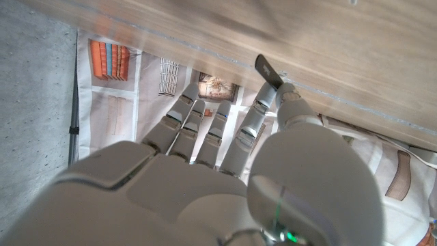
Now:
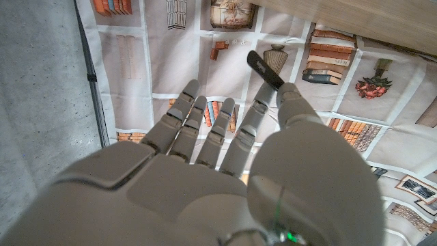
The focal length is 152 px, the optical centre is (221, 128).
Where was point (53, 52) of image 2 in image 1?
[40, 106]
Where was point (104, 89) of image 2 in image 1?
[84, 142]
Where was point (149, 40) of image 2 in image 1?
[139, 102]
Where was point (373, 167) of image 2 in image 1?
hidden
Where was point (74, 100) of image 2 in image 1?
[47, 151]
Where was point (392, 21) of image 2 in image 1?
[345, 113]
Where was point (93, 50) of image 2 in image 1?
[83, 106]
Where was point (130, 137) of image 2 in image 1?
hidden
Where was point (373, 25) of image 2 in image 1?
[331, 112]
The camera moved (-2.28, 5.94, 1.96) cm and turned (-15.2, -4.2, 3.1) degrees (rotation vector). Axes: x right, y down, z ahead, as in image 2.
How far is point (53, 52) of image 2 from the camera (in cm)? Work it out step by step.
In image 1: (40, 106)
Lens distortion: small, but non-square pixels can throw off triangulation
Estimated depth ≈ 50.5 cm
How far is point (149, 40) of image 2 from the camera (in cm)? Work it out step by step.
In image 1: (139, 102)
Lens distortion: small, but non-square pixels can throw off triangulation
Estimated depth ≈ 51.3 cm
